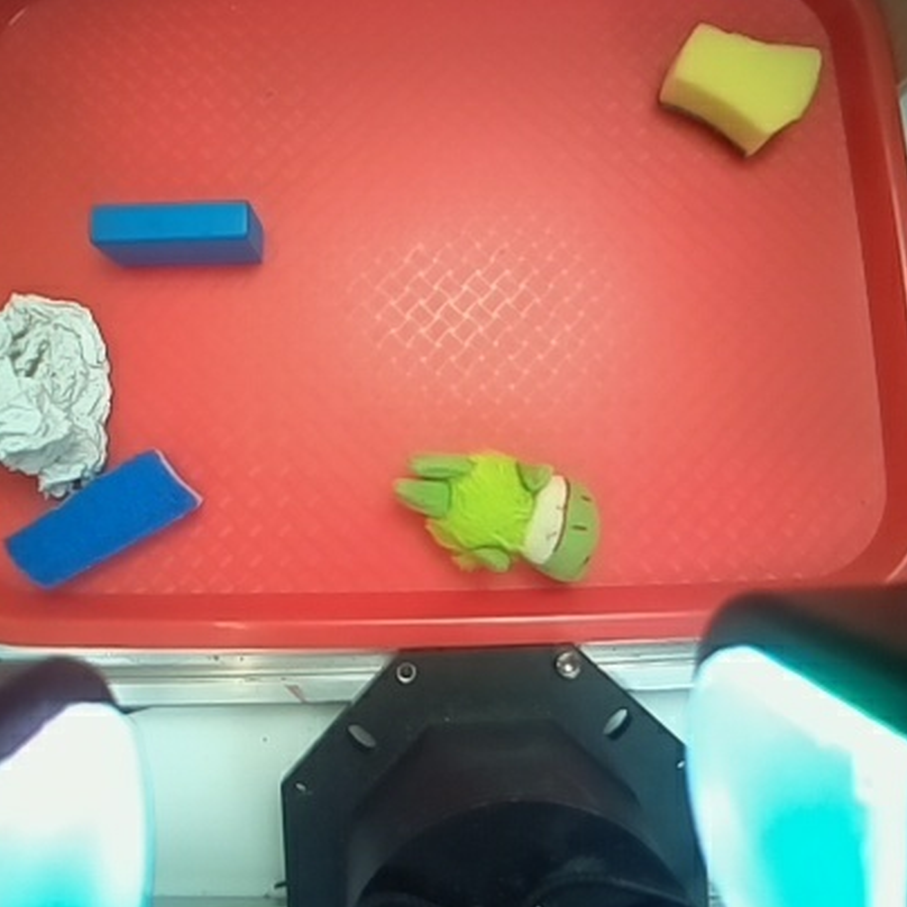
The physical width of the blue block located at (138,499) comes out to 1 inch.
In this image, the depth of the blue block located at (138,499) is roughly 11 inches.
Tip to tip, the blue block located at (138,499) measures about 3 inches.
